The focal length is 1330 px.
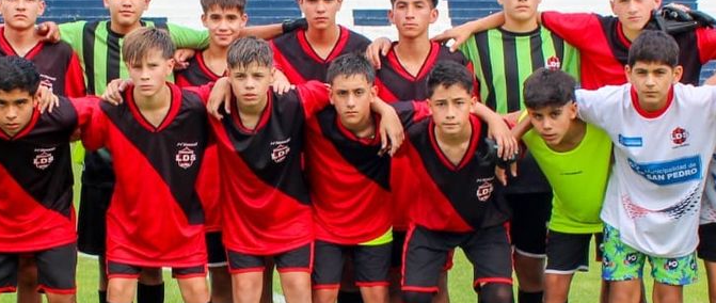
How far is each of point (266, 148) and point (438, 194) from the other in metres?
0.73

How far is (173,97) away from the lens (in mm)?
5382

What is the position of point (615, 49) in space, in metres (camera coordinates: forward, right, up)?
(5.95, 1.12, 0.45)

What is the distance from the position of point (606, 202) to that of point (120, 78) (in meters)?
2.16

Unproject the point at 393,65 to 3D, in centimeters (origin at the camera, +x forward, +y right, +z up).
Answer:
(591, 15, 38)

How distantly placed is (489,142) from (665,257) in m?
0.81

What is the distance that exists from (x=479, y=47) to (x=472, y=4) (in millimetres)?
22745

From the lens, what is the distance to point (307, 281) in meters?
5.47

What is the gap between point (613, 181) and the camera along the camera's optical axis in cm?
536

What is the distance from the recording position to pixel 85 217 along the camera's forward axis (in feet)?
19.7

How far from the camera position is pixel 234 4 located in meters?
5.87

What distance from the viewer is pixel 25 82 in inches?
200

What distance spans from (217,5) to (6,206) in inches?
50.7

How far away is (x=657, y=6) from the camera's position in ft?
19.9

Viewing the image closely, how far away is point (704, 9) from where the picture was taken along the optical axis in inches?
1133

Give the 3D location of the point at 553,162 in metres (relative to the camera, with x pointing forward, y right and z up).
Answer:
(5.40, 0.77, -0.04)

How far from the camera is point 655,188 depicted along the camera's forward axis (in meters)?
5.23

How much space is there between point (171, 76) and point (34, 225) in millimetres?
903
